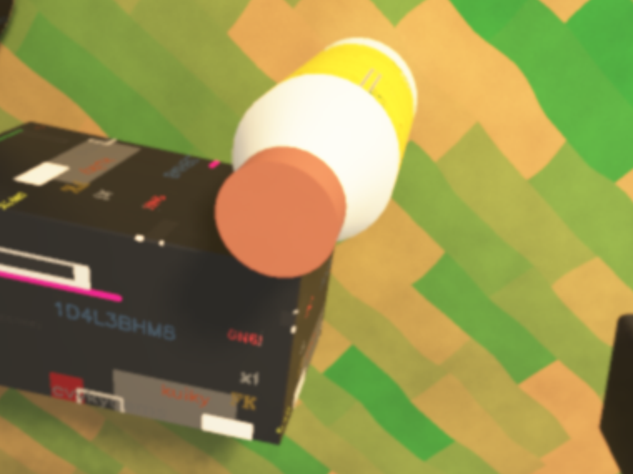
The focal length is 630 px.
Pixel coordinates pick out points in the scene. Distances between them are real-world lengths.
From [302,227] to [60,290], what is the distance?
12.6 centimetres

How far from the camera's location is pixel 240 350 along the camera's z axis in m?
0.24

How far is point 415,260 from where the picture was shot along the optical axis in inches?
11.81

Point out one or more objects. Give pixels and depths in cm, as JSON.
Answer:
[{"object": "box", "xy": [105, 280], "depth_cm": 23.4}, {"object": "bottle", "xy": [317, 158], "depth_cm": 15.7}]

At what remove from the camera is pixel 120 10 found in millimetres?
282

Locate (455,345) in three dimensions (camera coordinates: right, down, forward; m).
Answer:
(0.072, 0.056, 0.315)

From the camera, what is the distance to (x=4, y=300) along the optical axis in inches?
9.75

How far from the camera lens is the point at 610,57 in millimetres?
246

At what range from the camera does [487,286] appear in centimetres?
29.8

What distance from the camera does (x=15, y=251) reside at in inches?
9.34

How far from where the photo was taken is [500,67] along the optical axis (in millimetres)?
257

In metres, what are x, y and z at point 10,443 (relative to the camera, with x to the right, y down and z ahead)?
(-0.190, 0.130, 0.410)
